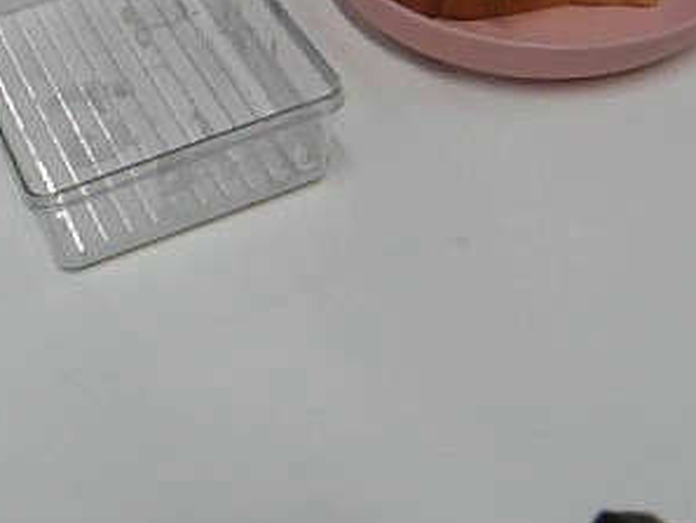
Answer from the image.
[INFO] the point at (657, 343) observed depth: 44.5 cm.
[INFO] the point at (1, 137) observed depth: 45.3 cm.
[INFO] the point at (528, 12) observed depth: 56.0 cm.
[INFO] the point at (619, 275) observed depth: 46.5 cm.
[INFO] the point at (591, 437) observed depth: 41.7 cm.
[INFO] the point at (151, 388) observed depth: 42.3 cm.
